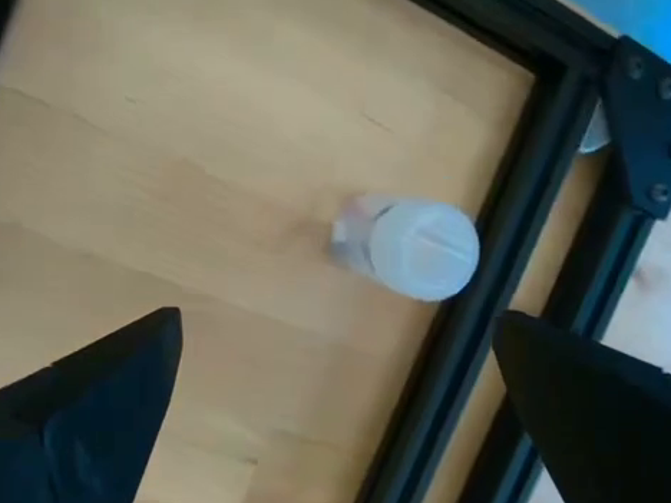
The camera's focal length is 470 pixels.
Operator: Find the bottle. Give the pixel, then the depth in centimeters.
Robot: [420, 250], 15 centimeters
Operator: From where the camera stands, is the spot at [608, 394] or the spot at [232, 305] closer? Reply in plain English.
Robot: The spot at [608, 394], by the look of it.
Operator: Check whether the distance from the camera to the spot at [243, 274] is below 45 centimeters. Reply YES or NO.
Robot: YES
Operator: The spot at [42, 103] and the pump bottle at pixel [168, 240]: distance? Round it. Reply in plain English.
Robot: The camera can't see the pump bottle from here.
